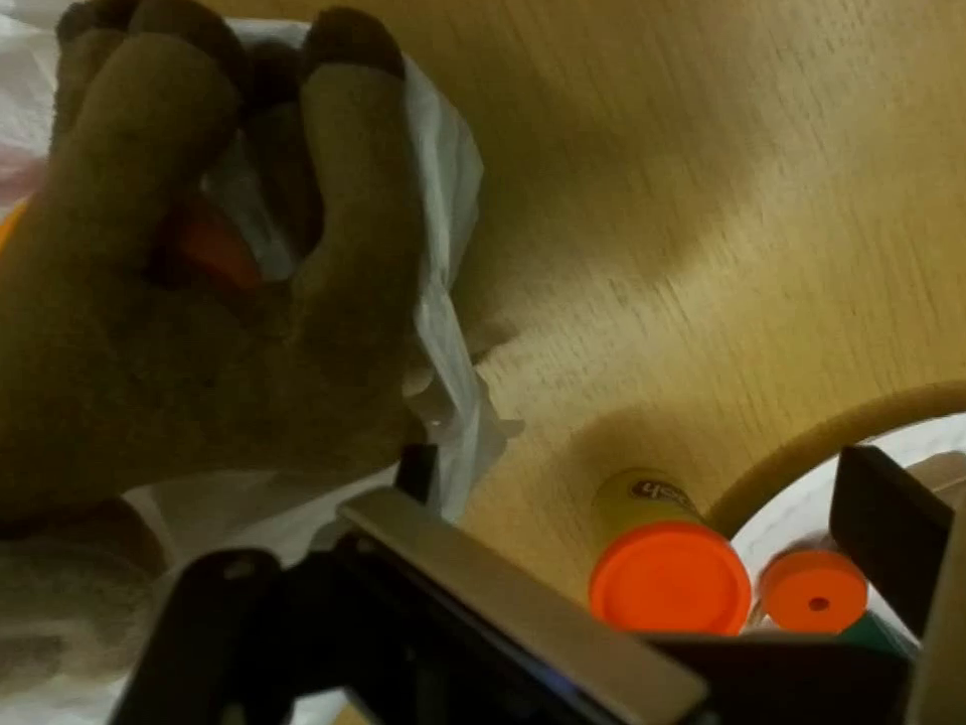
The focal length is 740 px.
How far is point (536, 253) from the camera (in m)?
0.25
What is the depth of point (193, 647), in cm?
8.5
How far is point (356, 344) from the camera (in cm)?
14.4
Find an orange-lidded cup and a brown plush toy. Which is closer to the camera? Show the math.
Orange-lidded cup: at (669, 577), depth ≈ 23.7 cm
Brown plush toy: at (128, 379), depth ≈ 12.9 cm
Depths: 12.9 < 23.7
Closer: brown plush toy
